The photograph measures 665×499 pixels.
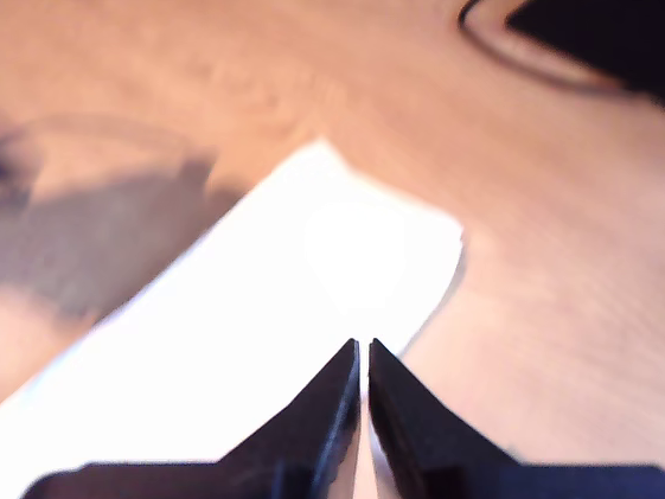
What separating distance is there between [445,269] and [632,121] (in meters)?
0.15

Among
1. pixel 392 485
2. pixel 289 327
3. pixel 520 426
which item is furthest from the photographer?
pixel 289 327

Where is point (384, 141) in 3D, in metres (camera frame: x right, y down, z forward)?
(0.033, -0.068, 0.338)

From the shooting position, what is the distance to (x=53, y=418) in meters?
0.27

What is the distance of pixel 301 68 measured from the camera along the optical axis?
0.39 meters

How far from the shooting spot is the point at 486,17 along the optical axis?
388 millimetres

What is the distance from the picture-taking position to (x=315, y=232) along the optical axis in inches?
12.09

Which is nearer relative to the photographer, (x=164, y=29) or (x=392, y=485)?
(x=392, y=485)

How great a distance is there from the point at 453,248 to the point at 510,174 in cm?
6.1

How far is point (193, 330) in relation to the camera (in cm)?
28.5

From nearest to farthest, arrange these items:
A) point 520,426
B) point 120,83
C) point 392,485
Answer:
point 392,485 → point 520,426 → point 120,83

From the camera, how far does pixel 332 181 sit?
0.33m

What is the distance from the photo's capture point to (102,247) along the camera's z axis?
323 mm

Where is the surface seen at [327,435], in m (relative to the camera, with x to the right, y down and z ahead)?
(-0.001, 0.029, 0.086)

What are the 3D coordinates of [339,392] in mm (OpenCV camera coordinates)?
(1, 27, 100)

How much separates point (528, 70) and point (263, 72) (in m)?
0.18

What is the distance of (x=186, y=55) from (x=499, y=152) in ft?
0.81

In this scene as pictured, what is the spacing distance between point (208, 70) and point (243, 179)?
11.3 cm

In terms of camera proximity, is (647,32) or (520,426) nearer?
(520,426)

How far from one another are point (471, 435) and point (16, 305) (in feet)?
0.98

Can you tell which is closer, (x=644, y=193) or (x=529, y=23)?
(x=644, y=193)

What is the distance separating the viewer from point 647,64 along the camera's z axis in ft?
1.09

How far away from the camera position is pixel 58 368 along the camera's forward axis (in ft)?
0.92
